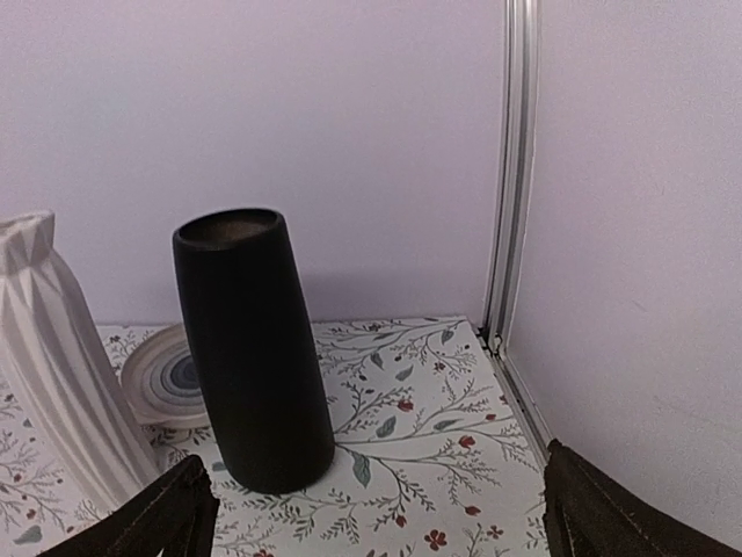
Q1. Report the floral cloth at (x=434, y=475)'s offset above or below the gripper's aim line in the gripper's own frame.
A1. down: 19.1 cm

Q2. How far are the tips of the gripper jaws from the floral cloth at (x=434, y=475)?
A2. approximately 24.1 cm

